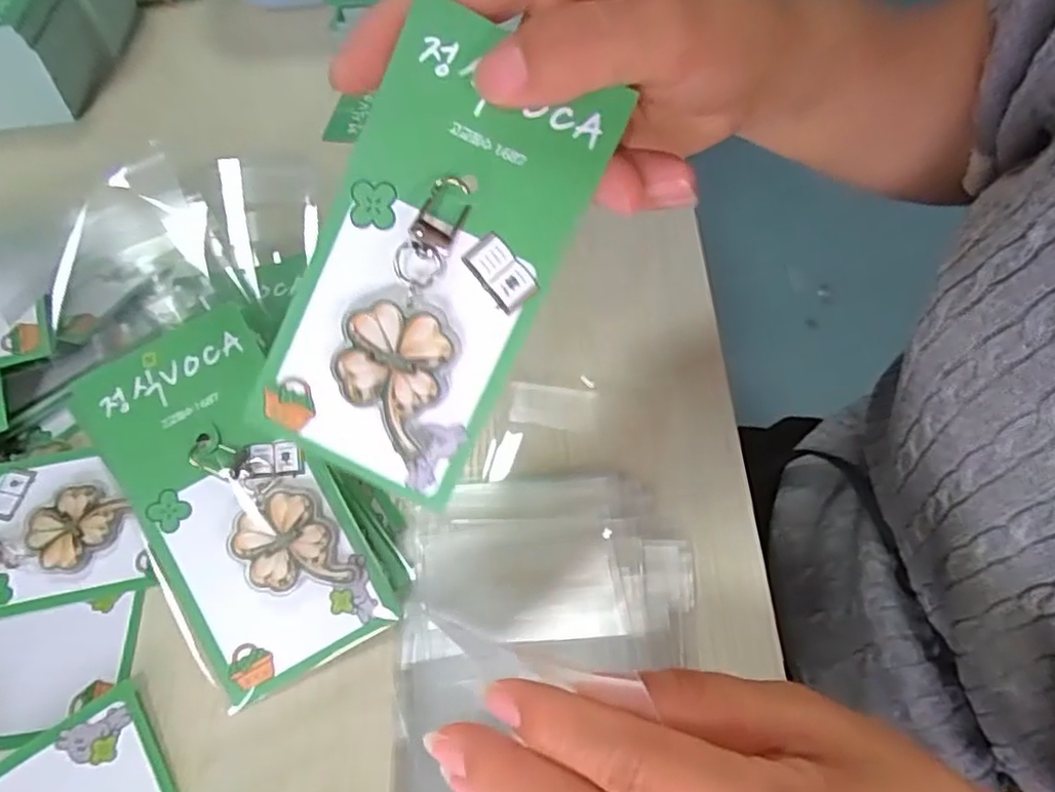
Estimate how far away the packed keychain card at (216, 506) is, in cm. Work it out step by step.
Endpoints: (146, 343), (320, 666)
Real size ~ 13.1 cm
Size in pixels = sqrt((320 - 146)**2 + (666 - 343)**2) = 367 px
Focal length ~ 670 px
Depth = focal length * real size / size in pixels = 670 * 13.1 / 367 = 23.9 cm
